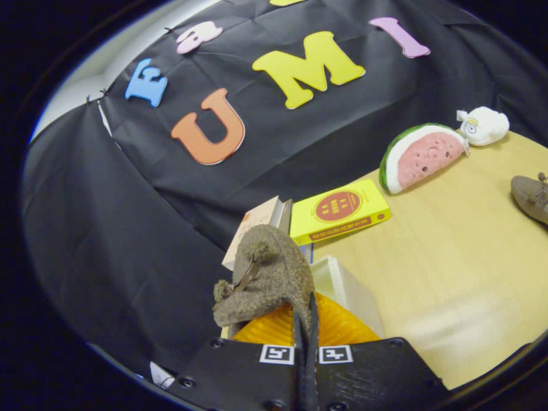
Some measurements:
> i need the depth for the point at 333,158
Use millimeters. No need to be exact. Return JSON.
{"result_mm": 750}
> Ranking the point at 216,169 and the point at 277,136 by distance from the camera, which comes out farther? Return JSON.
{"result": "point at 216,169"}
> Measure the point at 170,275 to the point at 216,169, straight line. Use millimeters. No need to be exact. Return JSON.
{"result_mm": 611}
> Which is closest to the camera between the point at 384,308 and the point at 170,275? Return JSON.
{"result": "point at 384,308"}
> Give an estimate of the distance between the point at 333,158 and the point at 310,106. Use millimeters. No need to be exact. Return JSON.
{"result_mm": 264}
